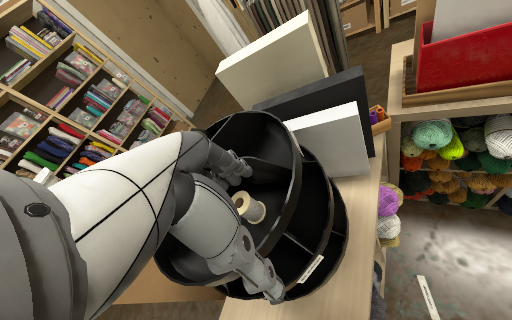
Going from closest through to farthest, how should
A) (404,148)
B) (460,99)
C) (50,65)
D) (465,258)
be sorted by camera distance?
(460,99)
(404,148)
(465,258)
(50,65)

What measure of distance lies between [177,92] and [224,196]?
146.94 inches

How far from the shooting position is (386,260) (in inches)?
39.68

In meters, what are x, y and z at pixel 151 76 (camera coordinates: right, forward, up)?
(-1.700, 2.948, 1.358)

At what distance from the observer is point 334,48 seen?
1.143m

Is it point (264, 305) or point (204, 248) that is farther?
point (264, 305)

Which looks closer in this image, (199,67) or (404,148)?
(404,148)

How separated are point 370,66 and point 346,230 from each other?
202.1 cm

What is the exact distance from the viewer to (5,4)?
1645mm

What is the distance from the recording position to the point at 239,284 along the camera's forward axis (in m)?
0.318

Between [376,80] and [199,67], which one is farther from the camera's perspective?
[199,67]

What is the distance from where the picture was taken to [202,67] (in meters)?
3.709

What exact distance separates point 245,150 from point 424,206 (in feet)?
4.100

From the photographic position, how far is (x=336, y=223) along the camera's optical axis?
393 mm

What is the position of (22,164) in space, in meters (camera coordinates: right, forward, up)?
(-2.199, 1.707, -0.042)

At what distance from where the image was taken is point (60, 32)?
1.890m

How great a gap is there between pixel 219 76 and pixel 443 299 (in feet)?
4.421

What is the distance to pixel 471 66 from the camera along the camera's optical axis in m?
0.457

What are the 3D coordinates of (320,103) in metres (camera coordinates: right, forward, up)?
(0.153, 0.429, 0.134)

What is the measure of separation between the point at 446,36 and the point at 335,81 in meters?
0.346

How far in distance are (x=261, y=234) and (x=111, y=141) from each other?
9.062 ft

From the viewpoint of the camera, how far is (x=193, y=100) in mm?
3570

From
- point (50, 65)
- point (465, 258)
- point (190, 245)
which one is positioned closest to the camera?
point (190, 245)
